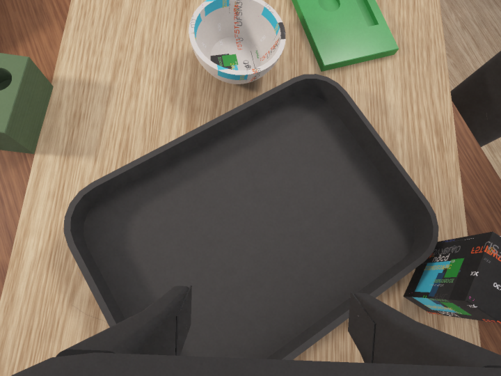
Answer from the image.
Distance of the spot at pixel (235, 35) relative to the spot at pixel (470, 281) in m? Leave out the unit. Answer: 0.283
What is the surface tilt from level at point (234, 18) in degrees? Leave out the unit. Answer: 66
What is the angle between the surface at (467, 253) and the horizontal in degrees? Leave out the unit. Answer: 90
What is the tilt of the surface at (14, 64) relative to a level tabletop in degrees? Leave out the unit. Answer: 0
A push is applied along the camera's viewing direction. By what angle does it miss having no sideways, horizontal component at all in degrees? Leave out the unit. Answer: 16
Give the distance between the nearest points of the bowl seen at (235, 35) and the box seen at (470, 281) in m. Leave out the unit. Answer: 0.203
